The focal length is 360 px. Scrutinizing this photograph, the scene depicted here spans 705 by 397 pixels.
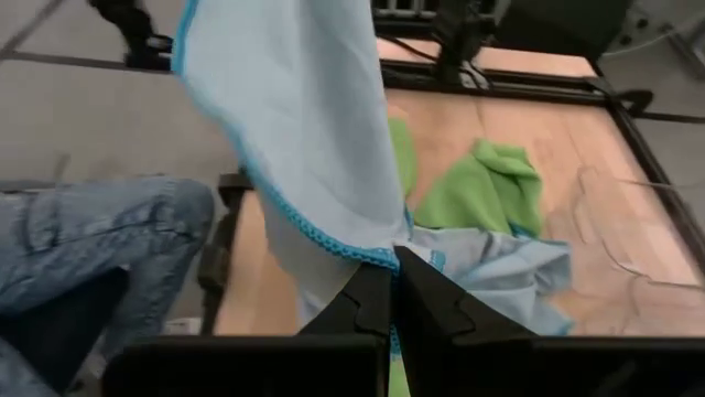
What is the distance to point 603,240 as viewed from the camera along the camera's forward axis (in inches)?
22.59

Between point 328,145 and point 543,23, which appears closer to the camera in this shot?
point 328,145

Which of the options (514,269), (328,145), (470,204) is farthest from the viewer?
(470,204)

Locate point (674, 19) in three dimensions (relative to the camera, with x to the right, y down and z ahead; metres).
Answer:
(2.325, -1.319, 2.564)

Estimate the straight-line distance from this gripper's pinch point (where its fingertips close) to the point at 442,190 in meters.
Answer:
0.473

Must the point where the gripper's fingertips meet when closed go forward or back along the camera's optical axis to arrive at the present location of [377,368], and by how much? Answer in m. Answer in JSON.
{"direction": "back", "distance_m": 0.074}

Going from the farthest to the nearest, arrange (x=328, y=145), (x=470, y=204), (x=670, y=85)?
1. (x=670, y=85)
2. (x=470, y=204)
3. (x=328, y=145)

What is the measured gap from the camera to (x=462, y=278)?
0.475 metres

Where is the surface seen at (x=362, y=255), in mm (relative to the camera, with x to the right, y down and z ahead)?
(2, 15, 98)

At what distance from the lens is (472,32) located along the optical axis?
0.647 metres

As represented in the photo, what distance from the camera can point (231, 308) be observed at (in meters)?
0.455

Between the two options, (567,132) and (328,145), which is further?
(567,132)

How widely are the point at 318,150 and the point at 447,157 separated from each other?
0.527 meters

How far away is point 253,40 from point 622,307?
60.7 cm

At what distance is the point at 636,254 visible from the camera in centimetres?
56.7

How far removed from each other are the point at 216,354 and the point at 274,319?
44.9 centimetres

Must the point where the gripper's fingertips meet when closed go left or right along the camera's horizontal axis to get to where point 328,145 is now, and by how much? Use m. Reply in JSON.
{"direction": "left", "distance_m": 0.022}

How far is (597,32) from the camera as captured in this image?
1838mm

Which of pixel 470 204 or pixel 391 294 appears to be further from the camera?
pixel 470 204

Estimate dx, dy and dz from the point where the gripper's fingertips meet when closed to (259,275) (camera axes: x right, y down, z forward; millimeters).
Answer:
(-140, 82, 374)

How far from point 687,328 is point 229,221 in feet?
2.226

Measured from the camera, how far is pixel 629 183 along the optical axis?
25.75 inches

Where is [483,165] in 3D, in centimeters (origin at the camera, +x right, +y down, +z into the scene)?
(20.9, -5.7, 57.7)

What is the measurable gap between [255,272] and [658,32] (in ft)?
11.485

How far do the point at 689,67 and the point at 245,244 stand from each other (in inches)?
133.90

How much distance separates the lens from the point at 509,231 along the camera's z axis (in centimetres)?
54.2

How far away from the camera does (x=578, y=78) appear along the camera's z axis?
801mm
